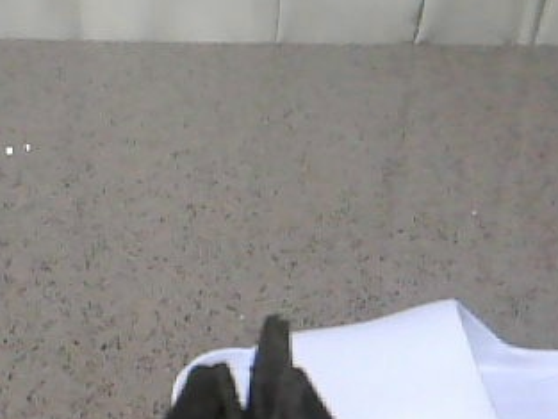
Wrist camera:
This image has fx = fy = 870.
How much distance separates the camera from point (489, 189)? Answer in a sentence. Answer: The z-distance from the camera to point (489, 189) is 559 mm.
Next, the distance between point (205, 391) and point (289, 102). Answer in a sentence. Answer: The distance of point (205, 391) from point (289, 102) is about 545 mm.
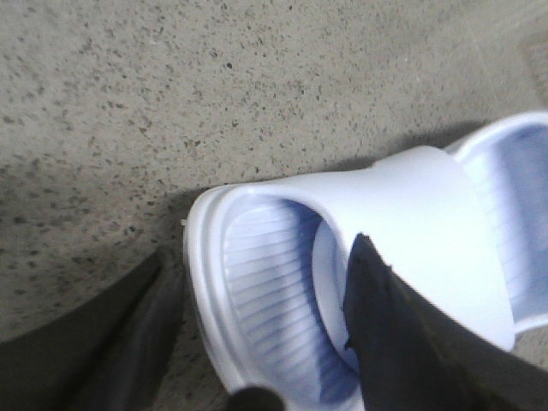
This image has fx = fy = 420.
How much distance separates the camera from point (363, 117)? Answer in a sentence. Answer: The z-distance from the camera to point (363, 117) is 250 mm.
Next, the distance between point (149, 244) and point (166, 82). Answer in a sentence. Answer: The distance of point (149, 244) from point (166, 82) is about 71 mm.
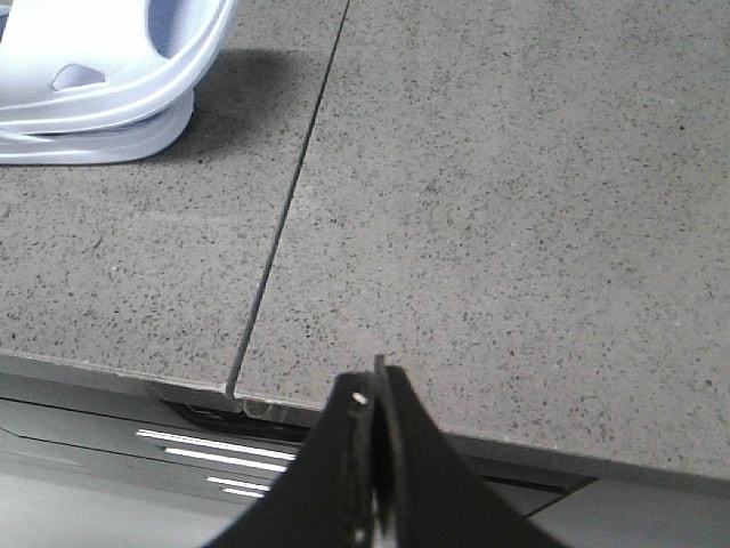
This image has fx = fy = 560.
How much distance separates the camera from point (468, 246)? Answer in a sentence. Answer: The z-distance from the camera to point (468, 246) is 322 mm.
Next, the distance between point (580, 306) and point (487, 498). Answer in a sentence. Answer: The distance of point (580, 306) from point (487, 498) is about 251 mm.
